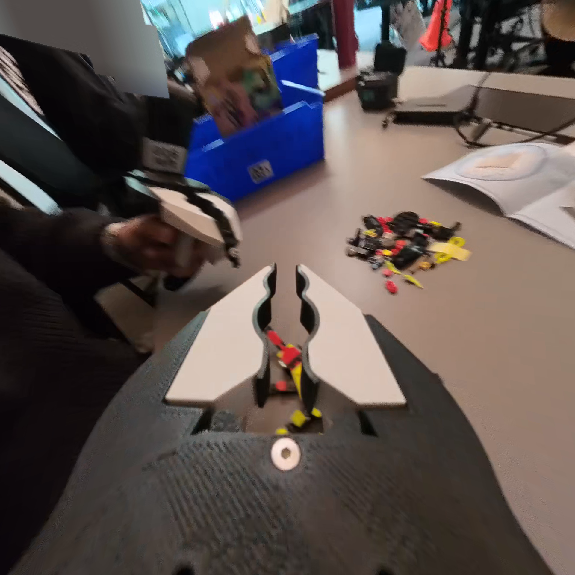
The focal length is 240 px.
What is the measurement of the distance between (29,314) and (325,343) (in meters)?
0.27

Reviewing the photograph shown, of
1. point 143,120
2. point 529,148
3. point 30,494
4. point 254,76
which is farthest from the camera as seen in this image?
point 254,76

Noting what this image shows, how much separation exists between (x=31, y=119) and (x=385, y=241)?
139.4 centimetres

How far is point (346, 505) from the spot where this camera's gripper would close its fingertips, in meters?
0.12

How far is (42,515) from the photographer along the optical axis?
6.46 inches

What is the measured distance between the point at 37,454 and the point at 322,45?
16.144ft

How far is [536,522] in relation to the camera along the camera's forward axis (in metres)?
0.13

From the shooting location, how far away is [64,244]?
0.28m

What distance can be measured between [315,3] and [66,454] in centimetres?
454.0

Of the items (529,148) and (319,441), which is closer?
(319,441)

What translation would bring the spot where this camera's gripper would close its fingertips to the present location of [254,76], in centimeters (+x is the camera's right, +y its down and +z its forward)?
(-6.2, -37.4, 29.2)

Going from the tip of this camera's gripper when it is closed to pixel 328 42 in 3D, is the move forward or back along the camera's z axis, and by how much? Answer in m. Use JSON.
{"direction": "forward", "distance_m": 3.235}

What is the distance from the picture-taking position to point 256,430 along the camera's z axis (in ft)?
0.67

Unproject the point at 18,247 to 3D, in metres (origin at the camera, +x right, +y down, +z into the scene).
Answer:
(-0.300, -0.045, 0.269)

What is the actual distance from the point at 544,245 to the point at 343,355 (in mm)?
283

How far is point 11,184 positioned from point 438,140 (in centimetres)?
100.4

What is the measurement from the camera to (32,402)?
18.2cm

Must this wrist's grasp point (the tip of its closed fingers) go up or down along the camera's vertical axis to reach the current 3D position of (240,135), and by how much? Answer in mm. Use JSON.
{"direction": "up", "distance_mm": 232}

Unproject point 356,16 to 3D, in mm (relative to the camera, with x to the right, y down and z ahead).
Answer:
(972, -3809, 3396)

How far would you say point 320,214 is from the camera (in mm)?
368

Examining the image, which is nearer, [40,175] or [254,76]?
[254,76]

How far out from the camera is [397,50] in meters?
0.49

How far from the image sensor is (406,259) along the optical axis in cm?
25.8

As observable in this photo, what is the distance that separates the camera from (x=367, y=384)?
0.223 ft

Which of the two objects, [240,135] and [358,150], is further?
[358,150]

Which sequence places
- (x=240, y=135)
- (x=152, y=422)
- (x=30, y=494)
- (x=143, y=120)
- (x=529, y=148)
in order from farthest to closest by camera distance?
(x=240, y=135), (x=529, y=148), (x=143, y=120), (x=30, y=494), (x=152, y=422)

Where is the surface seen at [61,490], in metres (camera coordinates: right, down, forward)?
(-0.164, 0.147, 0.176)
